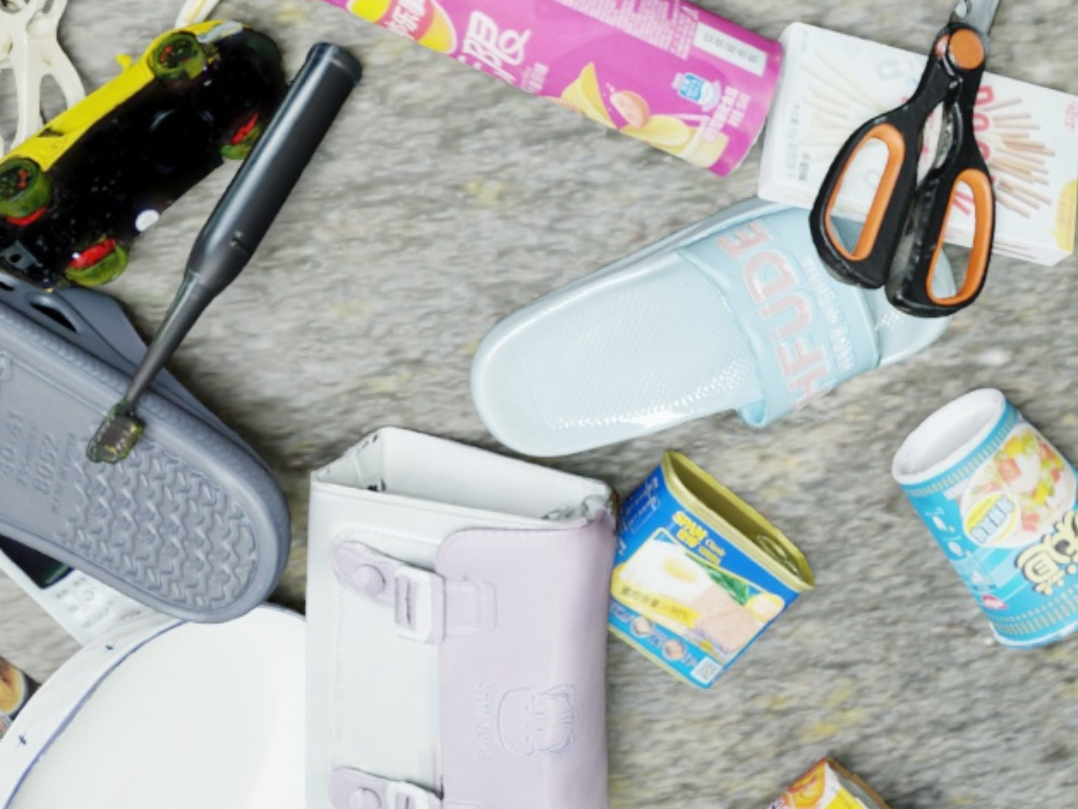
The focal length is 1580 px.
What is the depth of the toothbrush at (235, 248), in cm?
68.2
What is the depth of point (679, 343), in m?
0.73
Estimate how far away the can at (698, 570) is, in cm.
81.6
